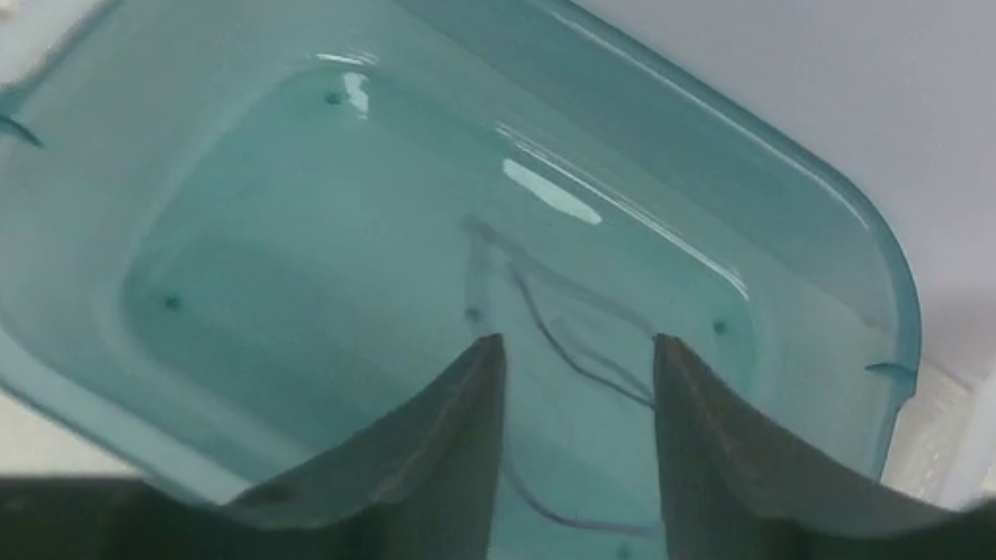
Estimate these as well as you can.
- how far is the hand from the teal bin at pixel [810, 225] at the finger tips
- around 258 mm
